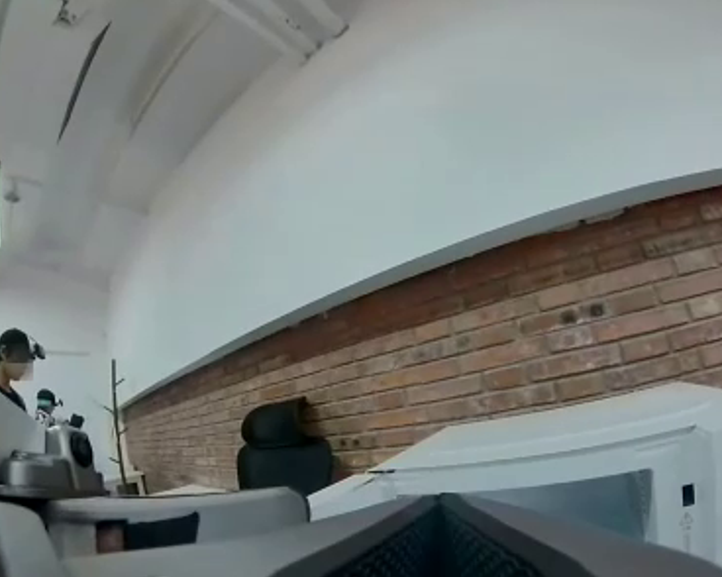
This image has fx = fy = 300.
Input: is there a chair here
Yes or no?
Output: Yes.
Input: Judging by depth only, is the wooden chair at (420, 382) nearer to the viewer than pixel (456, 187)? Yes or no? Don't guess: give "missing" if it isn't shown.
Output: missing
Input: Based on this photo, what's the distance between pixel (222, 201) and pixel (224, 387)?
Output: The straight-line distance between pixel (222, 201) and pixel (224, 387) is 0.980 m.
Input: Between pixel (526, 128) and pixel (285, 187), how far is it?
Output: The estimated distance from pixel (526, 128) to pixel (285, 187) is 0.921 m.
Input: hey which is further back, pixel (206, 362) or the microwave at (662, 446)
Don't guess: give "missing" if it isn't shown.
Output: From the camera's viewpoint, the farther of pixel (206, 362) and the microwave at (662, 446) is pixel (206, 362).
